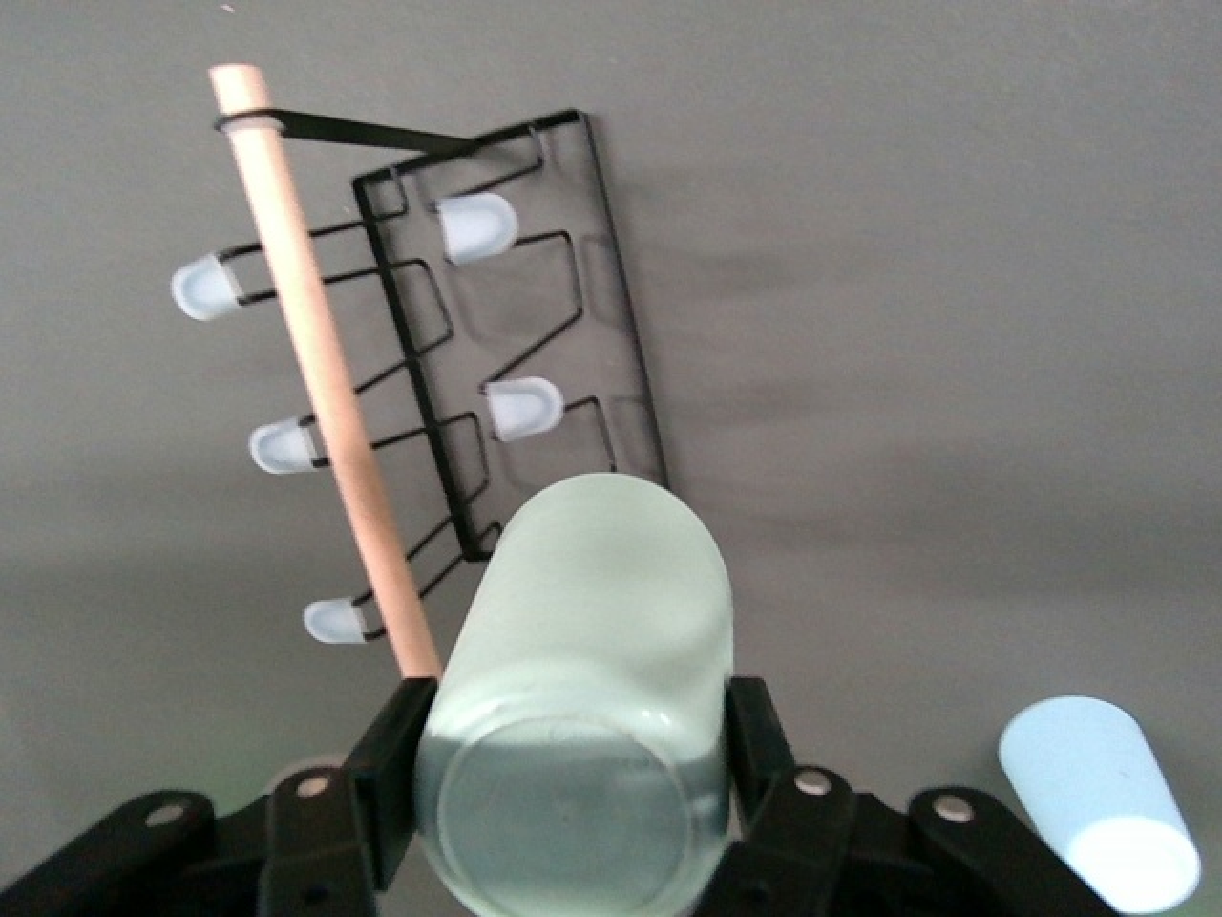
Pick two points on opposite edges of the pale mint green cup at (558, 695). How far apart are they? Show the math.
Real span: about 5.1 cm
Edges: (437, 691), (723, 701)
Apparent span = sqrt((723 - 437)^2 + (701 - 691)^2) = 286 px
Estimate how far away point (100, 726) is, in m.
0.576
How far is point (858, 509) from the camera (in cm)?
40.2
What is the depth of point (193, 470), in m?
0.479
